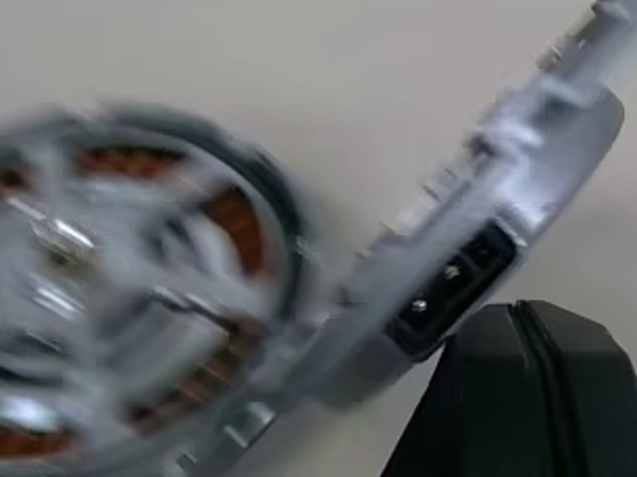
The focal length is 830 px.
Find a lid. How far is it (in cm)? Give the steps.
Position in the image: (440, 261)
Opposite edges: (464, 148), (550, 224)
Apparent span = √((550 - 464)² + (224 - 148)²) = 115 px
Real span ≈ 1.3 cm
Depth = focal length · real span / apparent span = 830 · 1.3 / 115 = 9.4 cm
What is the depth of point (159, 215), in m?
0.160
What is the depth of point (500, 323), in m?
0.083
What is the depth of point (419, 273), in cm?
9.0
